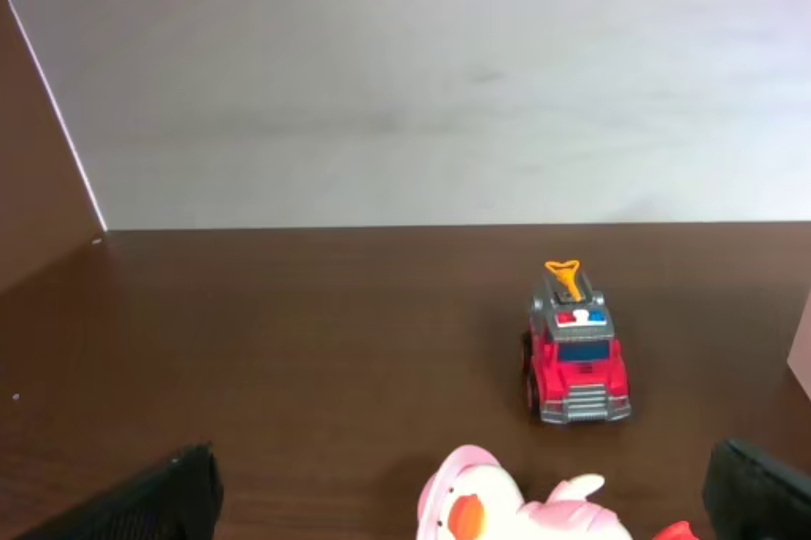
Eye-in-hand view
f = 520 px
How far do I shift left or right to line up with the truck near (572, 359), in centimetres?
Right: 6.7 cm

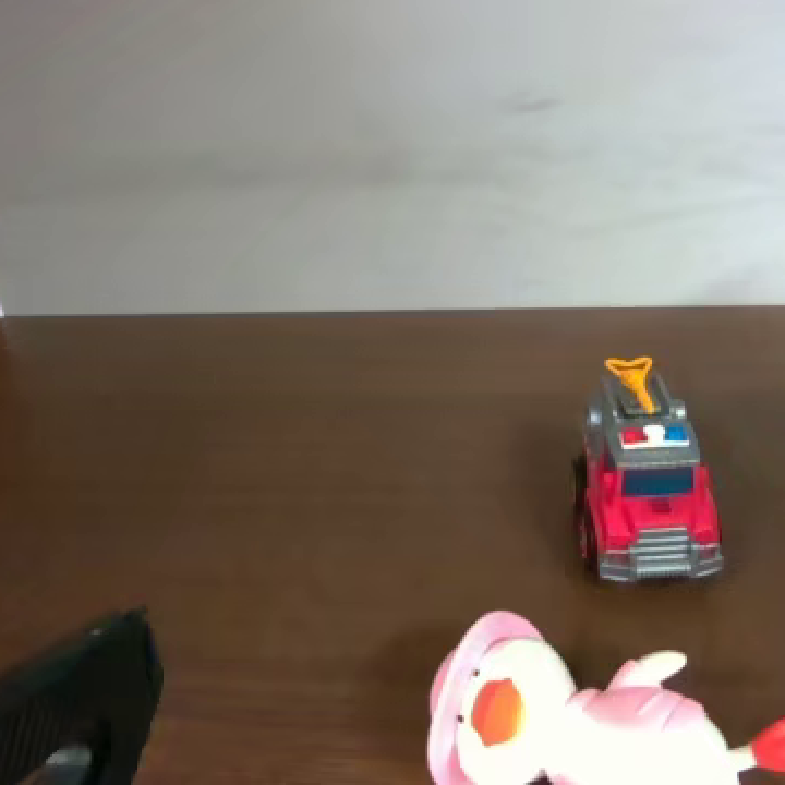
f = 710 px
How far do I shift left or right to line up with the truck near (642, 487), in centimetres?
Right: 6.7 cm

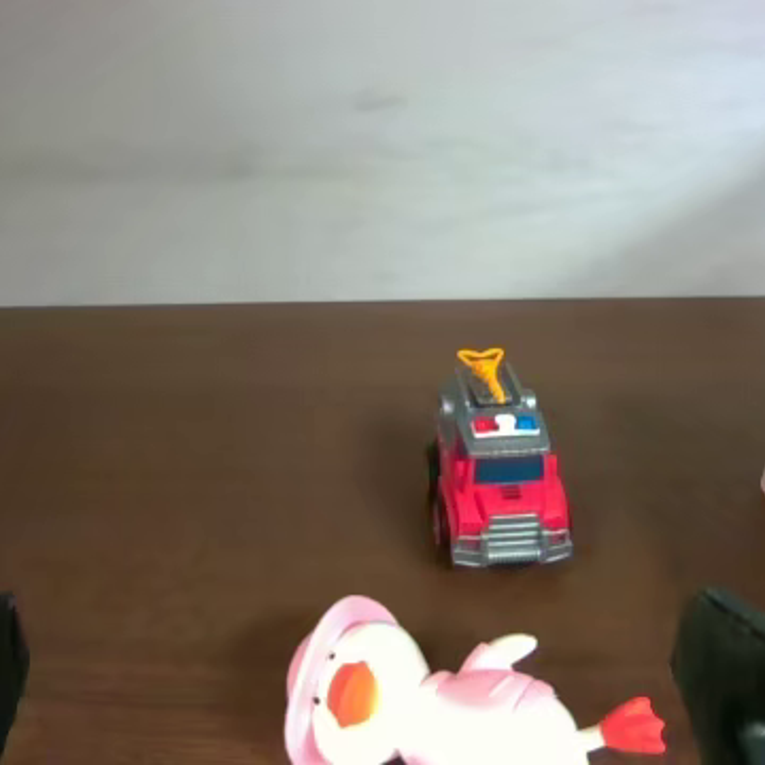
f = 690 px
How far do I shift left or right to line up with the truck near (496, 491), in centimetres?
Right: 6.7 cm

